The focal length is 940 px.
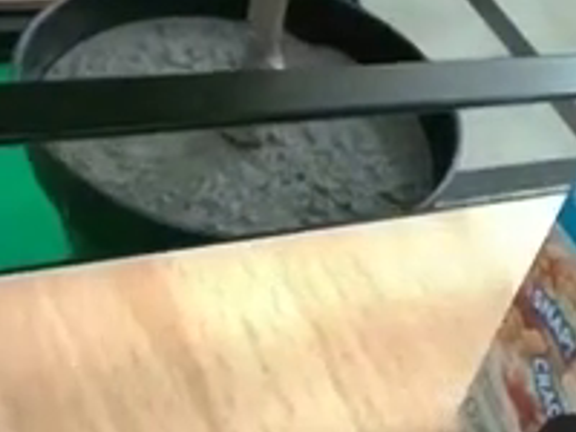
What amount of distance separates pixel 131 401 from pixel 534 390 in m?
0.06

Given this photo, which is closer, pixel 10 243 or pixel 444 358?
pixel 444 358

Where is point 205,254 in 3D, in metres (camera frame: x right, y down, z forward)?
(-0.013, 0.007, 0.164)

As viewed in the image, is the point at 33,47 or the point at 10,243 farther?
the point at 10,243

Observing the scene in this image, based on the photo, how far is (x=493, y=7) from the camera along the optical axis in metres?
2.14

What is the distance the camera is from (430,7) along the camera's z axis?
2.11m

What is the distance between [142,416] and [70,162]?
0.430ft

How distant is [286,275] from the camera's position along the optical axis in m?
0.16

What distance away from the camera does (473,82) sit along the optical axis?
0.16 meters

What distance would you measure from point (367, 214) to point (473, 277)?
111 millimetres

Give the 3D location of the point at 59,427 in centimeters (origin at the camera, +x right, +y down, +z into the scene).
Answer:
(-3.0, 2.9, 13.8)

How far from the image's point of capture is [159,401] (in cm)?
14.3

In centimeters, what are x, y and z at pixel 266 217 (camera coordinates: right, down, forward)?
(-0.5, 0.1, 26.7)

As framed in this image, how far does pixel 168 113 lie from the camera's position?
5.58 inches

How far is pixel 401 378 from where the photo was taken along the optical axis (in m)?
0.15

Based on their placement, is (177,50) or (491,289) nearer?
(491,289)

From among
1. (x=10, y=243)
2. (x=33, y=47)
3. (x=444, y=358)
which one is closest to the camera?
(x=444, y=358)

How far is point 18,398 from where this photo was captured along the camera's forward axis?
0.14m

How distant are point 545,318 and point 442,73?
52 mm

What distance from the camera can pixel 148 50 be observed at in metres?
0.31

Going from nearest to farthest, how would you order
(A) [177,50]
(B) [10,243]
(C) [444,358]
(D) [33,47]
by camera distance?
(C) [444,358] → (D) [33,47] → (A) [177,50] → (B) [10,243]

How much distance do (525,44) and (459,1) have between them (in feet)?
0.65

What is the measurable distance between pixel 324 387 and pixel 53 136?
5.2cm
